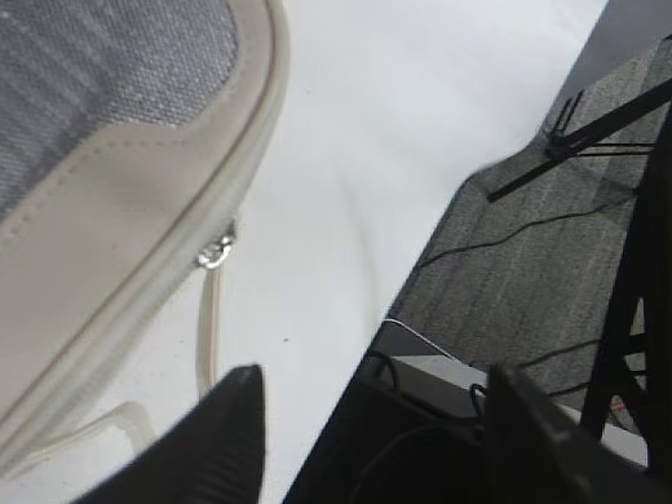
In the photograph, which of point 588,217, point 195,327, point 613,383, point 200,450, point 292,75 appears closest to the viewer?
point 200,450

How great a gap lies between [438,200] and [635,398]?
159 mm

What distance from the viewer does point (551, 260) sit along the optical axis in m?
1.23

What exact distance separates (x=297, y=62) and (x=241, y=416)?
25.0 cm

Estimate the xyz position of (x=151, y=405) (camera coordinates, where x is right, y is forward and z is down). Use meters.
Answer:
(-0.076, 0.269, 0.063)

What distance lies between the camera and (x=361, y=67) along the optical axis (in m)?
0.33

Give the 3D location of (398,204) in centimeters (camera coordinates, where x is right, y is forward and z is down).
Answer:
(3.2, 32.5, -2.4)

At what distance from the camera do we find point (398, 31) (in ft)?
1.12

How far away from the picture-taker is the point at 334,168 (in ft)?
1.04

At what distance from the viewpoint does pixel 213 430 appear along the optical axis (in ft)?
0.30

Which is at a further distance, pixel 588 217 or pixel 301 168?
pixel 588 217

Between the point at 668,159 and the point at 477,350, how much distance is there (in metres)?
0.86

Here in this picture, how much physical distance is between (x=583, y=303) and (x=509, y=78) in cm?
97.0

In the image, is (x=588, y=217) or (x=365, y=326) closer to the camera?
(x=365, y=326)

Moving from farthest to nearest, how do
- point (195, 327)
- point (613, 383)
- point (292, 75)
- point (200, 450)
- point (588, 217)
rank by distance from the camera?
point (588, 217)
point (613, 383)
point (292, 75)
point (195, 327)
point (200, 450)

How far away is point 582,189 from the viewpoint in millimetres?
1276

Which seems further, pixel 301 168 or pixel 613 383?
pixel 613 383

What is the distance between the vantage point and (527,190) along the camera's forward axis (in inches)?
48.56

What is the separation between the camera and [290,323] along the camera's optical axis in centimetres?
29.5

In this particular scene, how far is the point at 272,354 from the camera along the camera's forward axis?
290mm

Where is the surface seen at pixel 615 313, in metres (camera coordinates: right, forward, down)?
(0.159, 0.357, 0.035)

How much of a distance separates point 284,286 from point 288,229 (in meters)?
0.03

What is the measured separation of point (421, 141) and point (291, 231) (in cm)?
9.0
